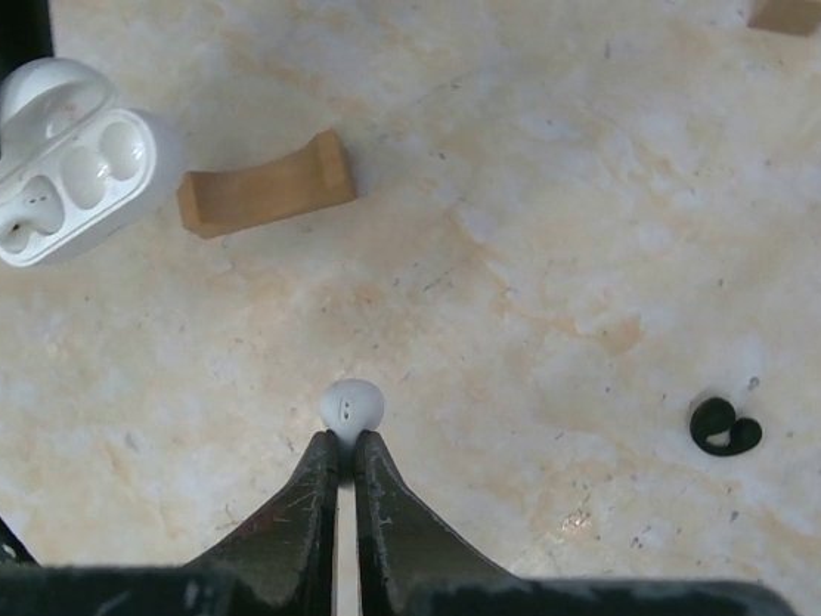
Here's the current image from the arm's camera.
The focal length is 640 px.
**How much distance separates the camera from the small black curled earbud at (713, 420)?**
260 mm

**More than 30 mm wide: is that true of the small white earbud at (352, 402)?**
nope

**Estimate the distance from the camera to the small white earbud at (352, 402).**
146 mm

